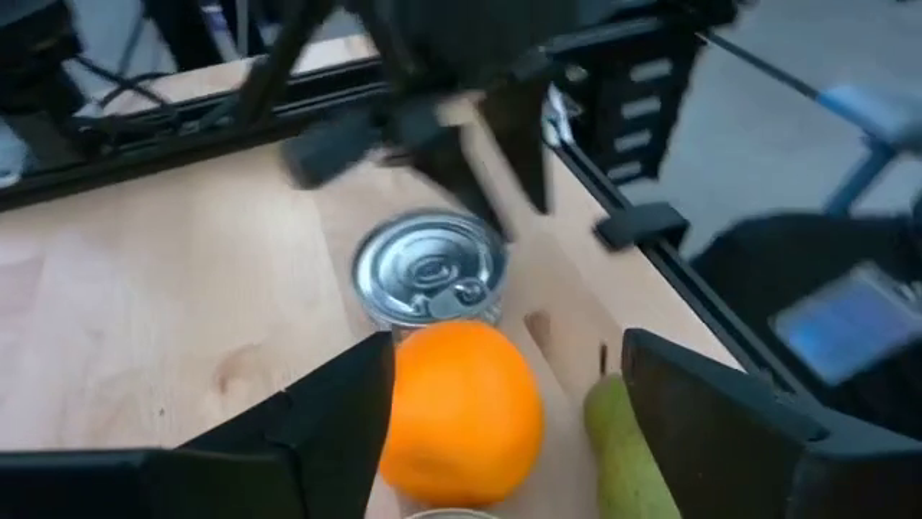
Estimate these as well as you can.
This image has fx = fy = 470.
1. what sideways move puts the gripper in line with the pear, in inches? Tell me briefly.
Estimate: 1.8 inches to the right.
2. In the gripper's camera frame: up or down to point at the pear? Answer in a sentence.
The gripper should go down.
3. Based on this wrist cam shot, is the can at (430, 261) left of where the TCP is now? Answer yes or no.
yes
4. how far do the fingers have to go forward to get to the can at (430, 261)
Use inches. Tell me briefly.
5.0 inches from the fingertips.
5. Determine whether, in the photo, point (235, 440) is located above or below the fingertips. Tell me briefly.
In the photo, point (235, 440) is below the fingertips.
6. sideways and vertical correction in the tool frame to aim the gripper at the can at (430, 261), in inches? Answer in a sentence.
The gripper should go 1.1 inches to the left and 1.0 inches down.
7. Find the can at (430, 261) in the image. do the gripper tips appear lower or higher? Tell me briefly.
In the image, the gripper tips appear lower than the can at (430, 261).
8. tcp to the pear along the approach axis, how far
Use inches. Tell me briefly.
Approximately 0.9 inches.
